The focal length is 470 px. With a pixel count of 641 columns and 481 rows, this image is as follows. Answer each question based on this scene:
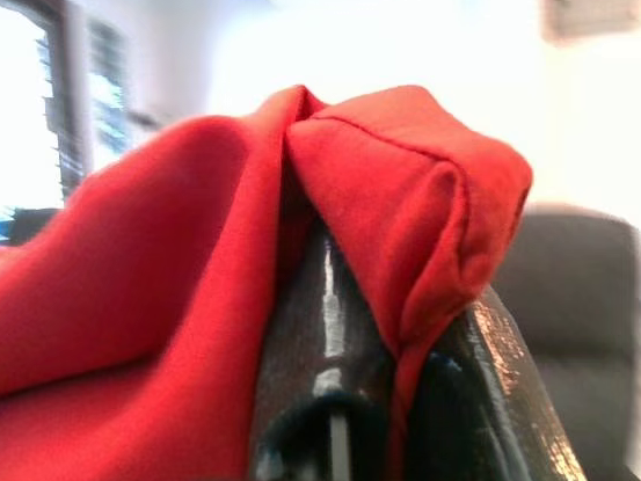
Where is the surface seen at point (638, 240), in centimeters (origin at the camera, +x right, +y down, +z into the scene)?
(53.4, 0.0, 80.0)

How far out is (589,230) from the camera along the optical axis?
31.85 inches

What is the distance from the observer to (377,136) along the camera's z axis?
0.06 meters

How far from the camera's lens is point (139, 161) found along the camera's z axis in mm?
74

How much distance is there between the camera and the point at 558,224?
82.5 centimetres

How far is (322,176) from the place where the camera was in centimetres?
6.7

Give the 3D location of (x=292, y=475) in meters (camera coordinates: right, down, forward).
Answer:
(-0.004, 0.035, 0.070)

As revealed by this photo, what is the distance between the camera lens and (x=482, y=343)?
0.208ft

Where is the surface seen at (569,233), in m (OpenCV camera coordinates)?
(0.425, -0.012, 0.809)

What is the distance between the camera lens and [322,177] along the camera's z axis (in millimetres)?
67

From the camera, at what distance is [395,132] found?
62 mm

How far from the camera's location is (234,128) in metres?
0.08
